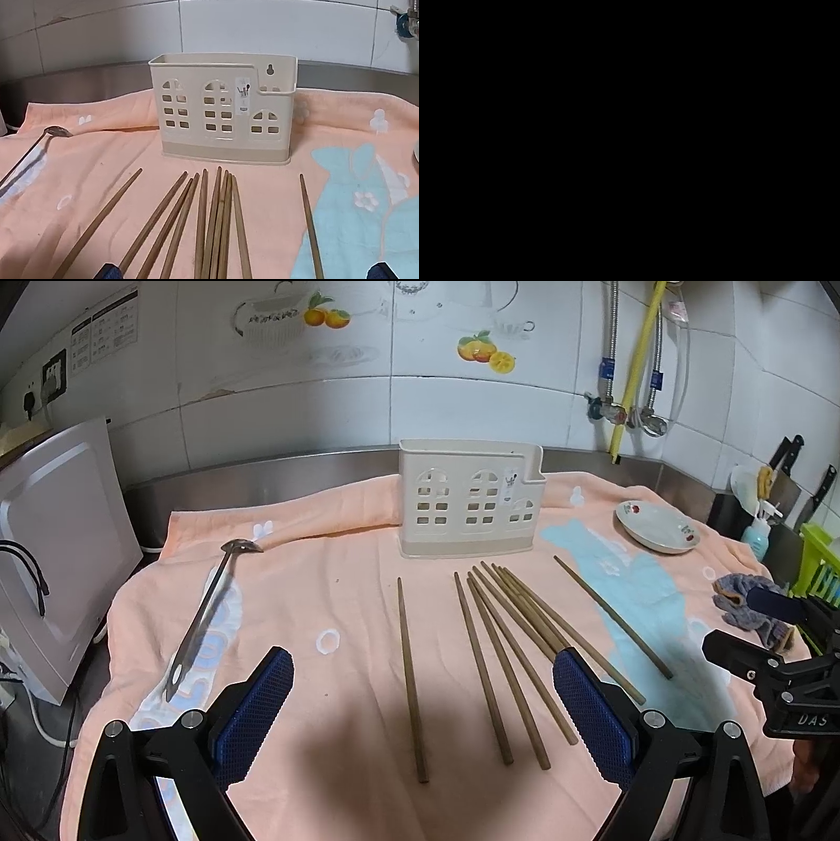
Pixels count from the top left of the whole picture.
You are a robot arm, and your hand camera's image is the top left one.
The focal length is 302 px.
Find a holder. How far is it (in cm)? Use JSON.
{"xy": [224, 108], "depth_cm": 38.1}
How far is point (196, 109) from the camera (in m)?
0.390
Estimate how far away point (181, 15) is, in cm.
44.7
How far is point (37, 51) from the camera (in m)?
0.493
